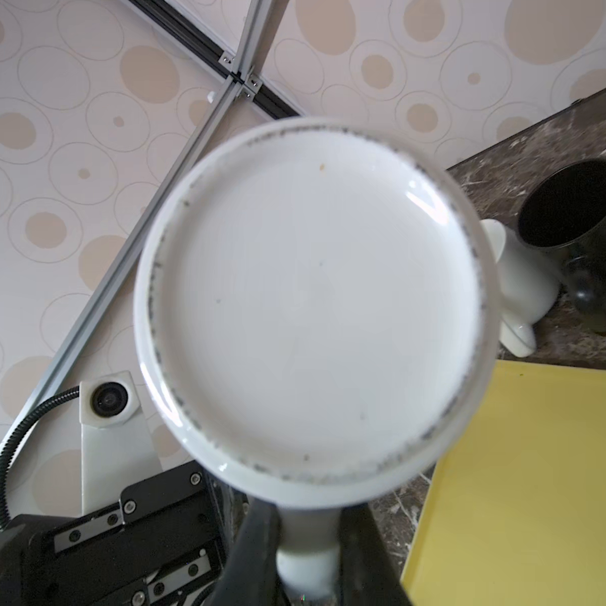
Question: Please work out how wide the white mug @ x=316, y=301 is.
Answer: Around 72 mm

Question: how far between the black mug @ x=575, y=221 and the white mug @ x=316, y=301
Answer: Around 352 mm

